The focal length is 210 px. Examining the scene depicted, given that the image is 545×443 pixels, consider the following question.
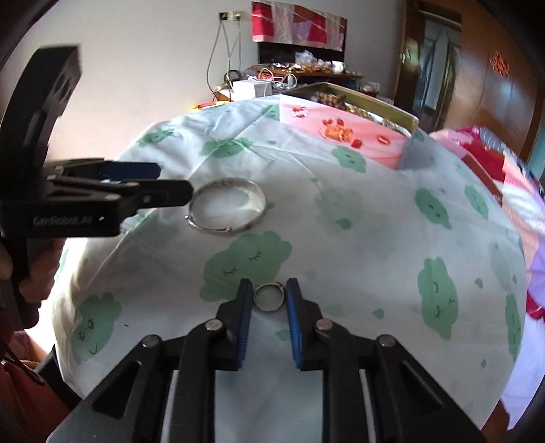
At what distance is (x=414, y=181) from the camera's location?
19.8 cm

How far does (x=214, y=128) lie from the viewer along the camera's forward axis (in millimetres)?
268

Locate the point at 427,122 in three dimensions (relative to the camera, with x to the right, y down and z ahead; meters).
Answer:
(2.753, -1.873, 2.360)

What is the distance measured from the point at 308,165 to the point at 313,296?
142 mm

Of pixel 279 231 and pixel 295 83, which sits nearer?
pixel 279 231

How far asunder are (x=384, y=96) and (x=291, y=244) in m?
3.12

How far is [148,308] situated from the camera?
108 millimetres

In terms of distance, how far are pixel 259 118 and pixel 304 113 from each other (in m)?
0.08

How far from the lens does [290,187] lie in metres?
0.18

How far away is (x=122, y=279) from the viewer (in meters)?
0.12

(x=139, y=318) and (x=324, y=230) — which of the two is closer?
(x=139, y=318)

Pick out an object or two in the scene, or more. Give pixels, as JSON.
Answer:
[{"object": "small silver ring", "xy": [269, 296]}]

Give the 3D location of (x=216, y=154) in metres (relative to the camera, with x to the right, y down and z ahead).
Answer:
(-0.057, -0.089, 0.223)

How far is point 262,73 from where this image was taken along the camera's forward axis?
1162 mm

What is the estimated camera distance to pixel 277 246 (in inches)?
5.73

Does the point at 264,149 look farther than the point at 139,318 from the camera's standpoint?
Yes

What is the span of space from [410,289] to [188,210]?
0.18 meters

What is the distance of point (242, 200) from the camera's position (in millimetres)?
175
